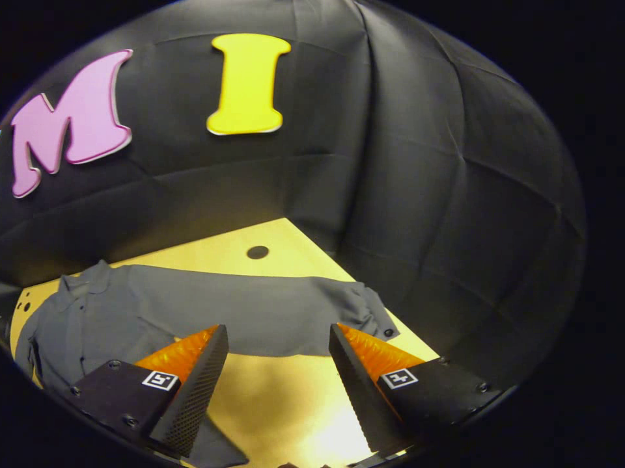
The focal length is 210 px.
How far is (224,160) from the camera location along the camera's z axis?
400mm

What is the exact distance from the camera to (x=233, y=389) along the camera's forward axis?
6.82 inches

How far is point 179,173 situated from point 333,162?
1.307 feet

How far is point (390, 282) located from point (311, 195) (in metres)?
0.40

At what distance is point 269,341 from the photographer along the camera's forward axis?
0.789ft

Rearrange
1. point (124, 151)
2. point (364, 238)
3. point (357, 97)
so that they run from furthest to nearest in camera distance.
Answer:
point (364, 238)
point (357, 97)
point (124, 151)

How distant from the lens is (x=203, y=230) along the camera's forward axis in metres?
0.48

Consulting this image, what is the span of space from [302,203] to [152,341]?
52.8 cm

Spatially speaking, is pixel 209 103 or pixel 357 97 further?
pixel 357 97

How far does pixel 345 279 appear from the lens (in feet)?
1.29

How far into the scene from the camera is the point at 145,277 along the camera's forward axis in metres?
0.33

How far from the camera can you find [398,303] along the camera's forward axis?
64.4 cm

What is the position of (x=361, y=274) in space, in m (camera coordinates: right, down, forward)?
(0.170, 0.155, 0.689)

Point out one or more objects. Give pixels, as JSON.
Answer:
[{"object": "table", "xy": [273, 403]}]

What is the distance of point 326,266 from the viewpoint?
1.414 ft

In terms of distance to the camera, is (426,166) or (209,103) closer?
(209,103)

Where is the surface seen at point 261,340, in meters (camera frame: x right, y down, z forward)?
(-0.063, 0.164, 0.241)

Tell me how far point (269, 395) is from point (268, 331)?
4.21 inches
